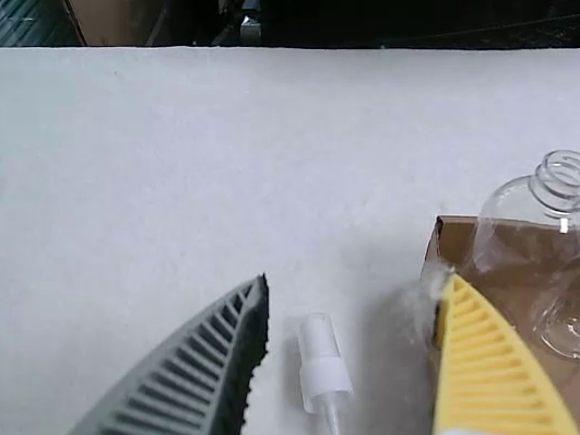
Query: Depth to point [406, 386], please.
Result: 22.5 cm, roughly.
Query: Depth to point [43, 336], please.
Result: 23.7 cm, roughly.
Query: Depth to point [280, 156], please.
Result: 30.4 cm, roughly.
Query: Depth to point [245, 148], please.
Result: 30.8 cm, roughly.
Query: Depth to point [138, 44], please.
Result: 88.2 cm, roughly.
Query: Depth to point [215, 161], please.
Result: 30.2 cm, roughly.
